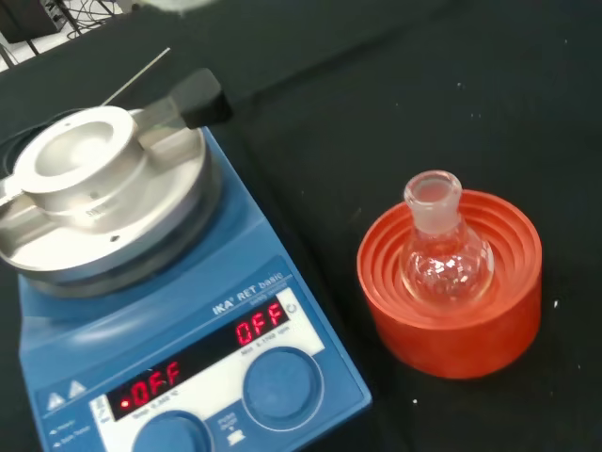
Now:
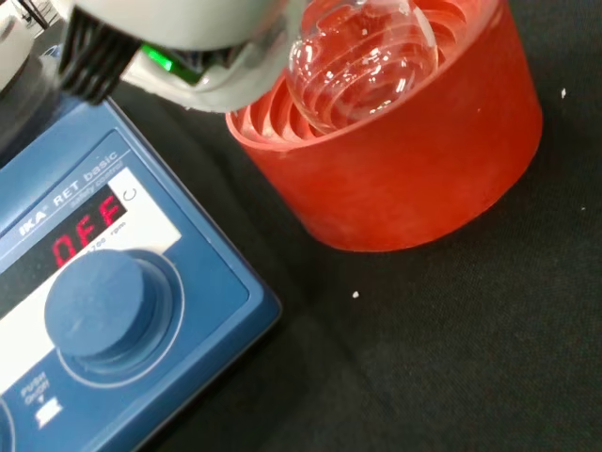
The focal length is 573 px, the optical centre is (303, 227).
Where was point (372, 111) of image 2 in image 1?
[447, 297]
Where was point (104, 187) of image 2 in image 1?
[274, 298]
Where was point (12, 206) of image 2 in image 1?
[208, 290]
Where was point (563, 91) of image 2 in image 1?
[556, 302]
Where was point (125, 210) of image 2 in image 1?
[288, 318]
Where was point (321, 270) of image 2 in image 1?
[392, 376]
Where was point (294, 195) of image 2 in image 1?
[392, 335]
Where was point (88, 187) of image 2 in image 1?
[263, 294]
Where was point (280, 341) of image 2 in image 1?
[364, 417]
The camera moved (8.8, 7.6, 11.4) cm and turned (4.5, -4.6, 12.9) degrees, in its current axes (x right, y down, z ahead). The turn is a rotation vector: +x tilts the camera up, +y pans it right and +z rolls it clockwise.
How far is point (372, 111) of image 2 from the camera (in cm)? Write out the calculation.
In image 1: (447, 297)
Lens distortion: small
Corrected for the turn = (447, 297) rotated by (-4.5, 4.6, -12.9) degrees = (516, 305)
Shift in y = 305 − 111 = 194 px
Pixels from centre = 305 − 227 = 78 px
Depth = (focal length × move down − pixels from centre × move ahead) ÷ shift = (573 × 7.6 − 78 × 11.4) ÷ 194 = (4354.8 − 889.2) ÷ 194 = 3465.6 ÷ 194 = 17.9 cm
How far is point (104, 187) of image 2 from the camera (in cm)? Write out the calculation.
In image 1: (274, 298)
Lens distortion: small
Corrected for the turn = (274, 298) rotated by (-4.5, 4.6, -12.9) degrees = (341, 343)
Shift in x = 341 − 104 = 237 px
Pixels from centre = 341 − 303 = 38 px
Depth = (focal length × move right − pixels from centre × move ahead) ÷ shift = (573 × 8.8 − 38 × 11.4) ÷ 237 = (5042.4 − 433.2) ÷ 237 = 4609.2 ÷ 237 = 19.4 cm
